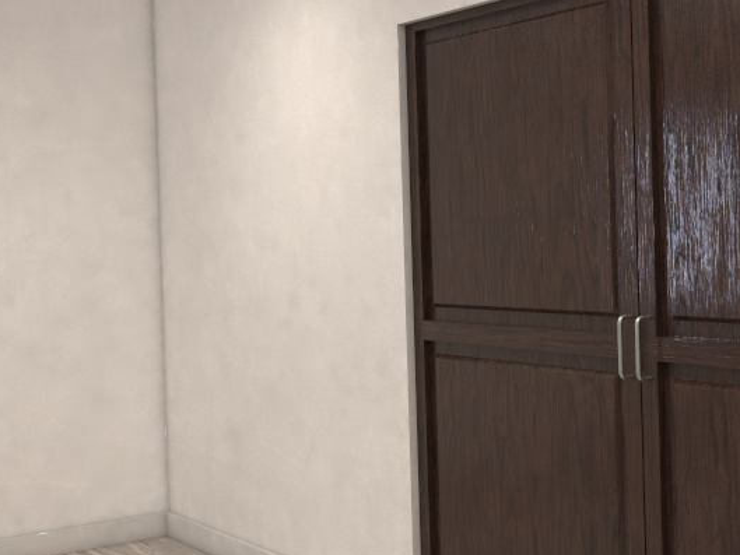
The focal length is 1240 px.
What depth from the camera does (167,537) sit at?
21.2 feet

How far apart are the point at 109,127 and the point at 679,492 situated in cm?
374

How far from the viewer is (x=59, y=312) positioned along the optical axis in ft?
20.3

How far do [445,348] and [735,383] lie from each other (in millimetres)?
1335

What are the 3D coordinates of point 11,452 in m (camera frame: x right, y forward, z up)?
(-1.75, 6.08, -0.85)

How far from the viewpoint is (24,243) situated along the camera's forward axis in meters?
6.10

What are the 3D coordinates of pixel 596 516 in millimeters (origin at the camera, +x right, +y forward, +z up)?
(727, 4000, -767)

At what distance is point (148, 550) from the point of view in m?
6.23

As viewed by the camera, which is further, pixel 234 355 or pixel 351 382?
pixel 234 355

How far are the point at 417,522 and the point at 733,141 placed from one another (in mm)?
2027

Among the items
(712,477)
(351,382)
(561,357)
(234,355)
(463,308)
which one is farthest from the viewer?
(234,355)

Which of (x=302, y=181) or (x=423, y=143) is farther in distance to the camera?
(x=302, y=181)

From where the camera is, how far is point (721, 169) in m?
3.52

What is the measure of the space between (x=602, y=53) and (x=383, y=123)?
1.14 m

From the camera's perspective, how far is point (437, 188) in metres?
4.61

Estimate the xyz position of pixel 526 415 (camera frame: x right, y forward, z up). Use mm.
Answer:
(536, 4252, -473)

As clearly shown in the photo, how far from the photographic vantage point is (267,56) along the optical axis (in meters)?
5.50

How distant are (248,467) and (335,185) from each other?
4.98 feet

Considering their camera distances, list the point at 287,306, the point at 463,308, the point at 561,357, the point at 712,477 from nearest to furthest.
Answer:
the point at 712,477 < the point at 561,357 < the point at 463,308 < the point at 287,306

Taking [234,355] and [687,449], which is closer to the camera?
[687,449]

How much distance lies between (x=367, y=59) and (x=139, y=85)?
77.5 inches

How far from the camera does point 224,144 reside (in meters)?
5.87

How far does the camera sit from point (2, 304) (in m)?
6.04
